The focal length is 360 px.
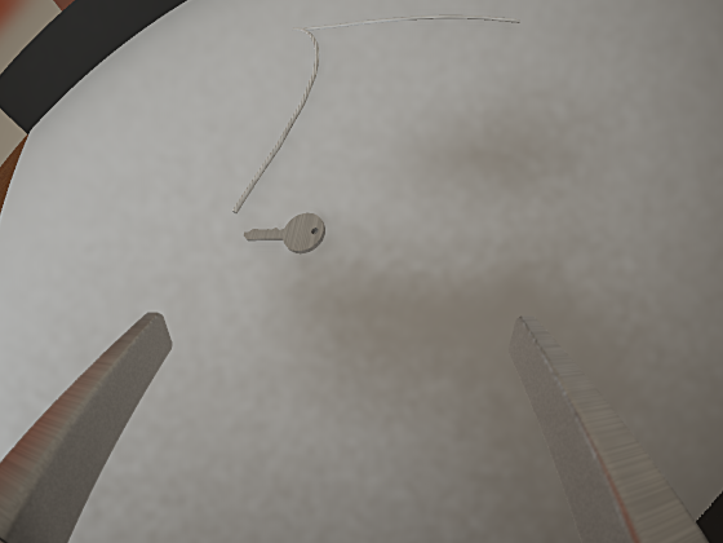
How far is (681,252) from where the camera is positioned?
0.443 ft

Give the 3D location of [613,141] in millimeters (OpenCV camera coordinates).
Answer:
(150, -78, 170)

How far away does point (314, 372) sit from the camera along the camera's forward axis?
158mm

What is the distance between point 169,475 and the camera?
0.151 meters

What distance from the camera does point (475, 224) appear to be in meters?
0.170

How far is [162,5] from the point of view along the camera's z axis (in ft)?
1.641

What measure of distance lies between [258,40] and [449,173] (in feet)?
0.908

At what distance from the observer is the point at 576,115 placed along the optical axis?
0.184 metres

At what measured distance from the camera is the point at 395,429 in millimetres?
140

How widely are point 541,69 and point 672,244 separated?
150 millimetres

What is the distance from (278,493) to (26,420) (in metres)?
0.249

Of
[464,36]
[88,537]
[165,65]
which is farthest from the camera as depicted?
[165,65]

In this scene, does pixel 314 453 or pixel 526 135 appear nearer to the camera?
pixel 314 453

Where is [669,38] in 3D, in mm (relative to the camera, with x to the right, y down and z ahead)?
(286, -218, 200)

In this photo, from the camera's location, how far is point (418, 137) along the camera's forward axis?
0.663 feet

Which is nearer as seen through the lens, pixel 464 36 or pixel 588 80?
pixel 588 80

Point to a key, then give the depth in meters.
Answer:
(295,233), 0.190 meters

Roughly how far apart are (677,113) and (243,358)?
1.041 feet
